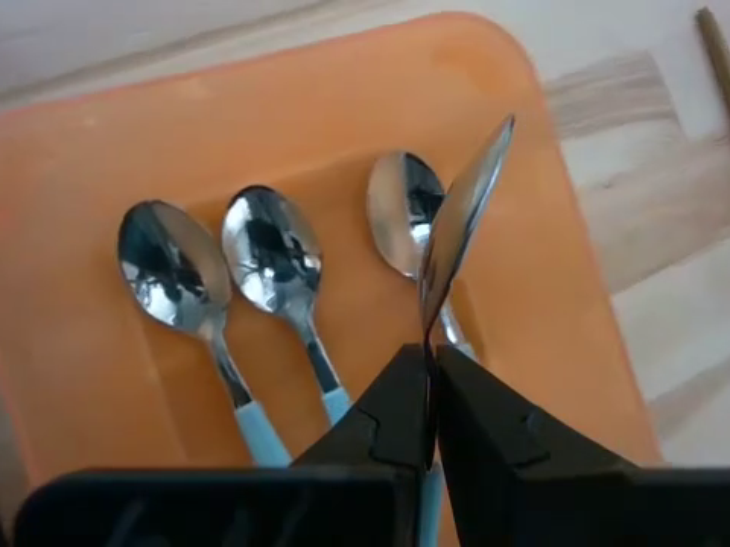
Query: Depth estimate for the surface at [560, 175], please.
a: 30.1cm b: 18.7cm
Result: b: 18.7cm
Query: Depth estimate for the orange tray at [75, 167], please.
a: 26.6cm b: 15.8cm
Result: b: 15.8cm
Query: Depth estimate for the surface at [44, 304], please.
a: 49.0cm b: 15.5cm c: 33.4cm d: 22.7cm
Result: b: 15.5cm
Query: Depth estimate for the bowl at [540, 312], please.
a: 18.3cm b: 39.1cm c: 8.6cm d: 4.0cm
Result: a: 18.3cm
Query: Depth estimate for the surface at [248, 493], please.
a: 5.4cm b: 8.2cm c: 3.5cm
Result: c: 3.5cm
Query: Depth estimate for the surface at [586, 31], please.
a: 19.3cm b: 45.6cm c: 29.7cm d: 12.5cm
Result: a: 19.3cm
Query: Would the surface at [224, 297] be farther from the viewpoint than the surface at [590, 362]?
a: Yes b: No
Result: b: No
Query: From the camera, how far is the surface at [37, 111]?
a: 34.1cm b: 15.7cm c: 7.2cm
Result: b: 15.7cm
